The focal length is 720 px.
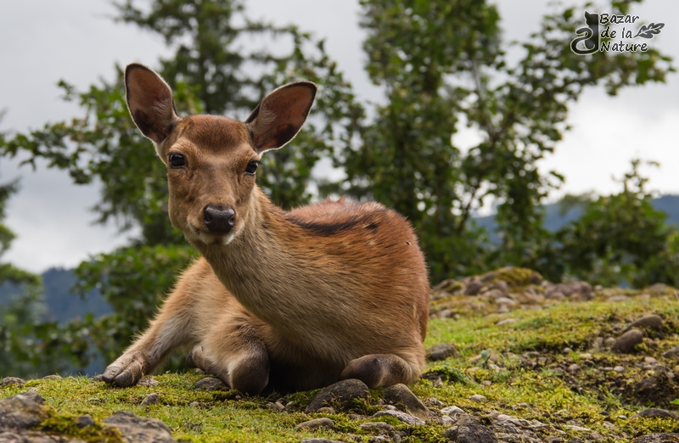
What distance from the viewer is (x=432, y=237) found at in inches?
470

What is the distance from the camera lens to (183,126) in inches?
193

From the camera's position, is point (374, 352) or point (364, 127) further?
point (364, 127)

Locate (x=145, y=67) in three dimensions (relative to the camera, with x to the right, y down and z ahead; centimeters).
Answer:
(-134, -107, 496)

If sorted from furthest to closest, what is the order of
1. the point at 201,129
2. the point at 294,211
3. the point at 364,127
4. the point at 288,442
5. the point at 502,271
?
1. the point at 364,127
2. the point at 502,271
3. the point at 294,211
4. the point at 201,129
5. the point at 288,442

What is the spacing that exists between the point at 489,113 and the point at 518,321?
5949mm

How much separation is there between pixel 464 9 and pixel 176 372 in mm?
8489

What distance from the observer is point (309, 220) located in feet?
19.4

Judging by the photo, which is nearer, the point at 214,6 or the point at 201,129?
the point at 201,129

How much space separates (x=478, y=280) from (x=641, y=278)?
14.6 ft

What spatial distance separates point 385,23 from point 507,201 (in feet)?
13.3

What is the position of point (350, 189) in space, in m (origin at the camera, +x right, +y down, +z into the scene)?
(0.20, -0.59, 13.16)

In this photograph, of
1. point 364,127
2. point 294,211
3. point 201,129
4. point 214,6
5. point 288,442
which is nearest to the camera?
point 288,442

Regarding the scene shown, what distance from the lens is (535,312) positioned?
7941 millimetres

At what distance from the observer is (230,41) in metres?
30.3

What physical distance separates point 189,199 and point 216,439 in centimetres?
170

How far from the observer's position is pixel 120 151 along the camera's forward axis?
11484mm

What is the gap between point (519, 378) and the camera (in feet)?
19.2

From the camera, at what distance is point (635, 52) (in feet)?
37.4

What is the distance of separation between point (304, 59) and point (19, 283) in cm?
2805

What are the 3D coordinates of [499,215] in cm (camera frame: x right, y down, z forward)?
(285, -10, 1276)

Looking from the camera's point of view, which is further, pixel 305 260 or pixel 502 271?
pixel 502 271

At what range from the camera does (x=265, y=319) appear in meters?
4.67
